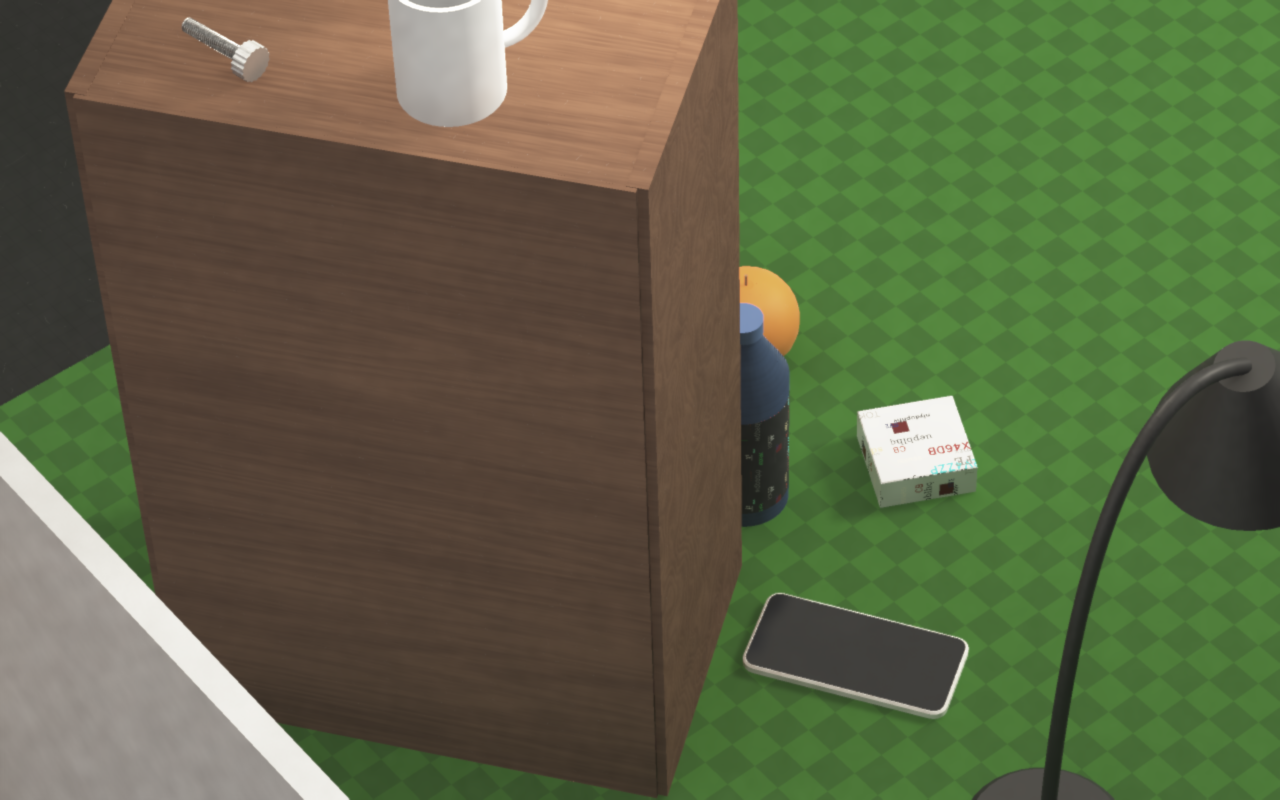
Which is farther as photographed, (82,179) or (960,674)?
(960,674)

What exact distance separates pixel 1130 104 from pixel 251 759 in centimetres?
123.4

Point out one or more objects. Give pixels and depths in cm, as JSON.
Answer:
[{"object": "bolt", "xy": [241, 56], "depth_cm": 238.1}, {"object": "box", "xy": [916, 451], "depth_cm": 294.3}]

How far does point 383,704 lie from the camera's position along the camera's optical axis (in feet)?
9.083

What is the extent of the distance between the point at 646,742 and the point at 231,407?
1.279ft

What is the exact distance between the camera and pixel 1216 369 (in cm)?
249.5

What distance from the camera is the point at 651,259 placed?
2370 millimetres

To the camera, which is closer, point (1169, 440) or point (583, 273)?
point (583, 273)

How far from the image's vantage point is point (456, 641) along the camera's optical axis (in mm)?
2692

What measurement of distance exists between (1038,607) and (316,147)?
2.524ft

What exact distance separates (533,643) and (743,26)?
2.692 feet

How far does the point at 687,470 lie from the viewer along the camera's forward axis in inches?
102.99

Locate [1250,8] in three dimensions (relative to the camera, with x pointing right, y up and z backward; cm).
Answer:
(51.9, 33.3, -331.3)

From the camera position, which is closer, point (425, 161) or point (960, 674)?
point (425, 161)

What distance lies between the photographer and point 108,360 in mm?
3067

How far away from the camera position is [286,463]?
2.598 meters

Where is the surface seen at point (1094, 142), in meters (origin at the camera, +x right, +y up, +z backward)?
(0.374, 0.212, -3.207)

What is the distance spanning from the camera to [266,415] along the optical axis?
101.05 inches
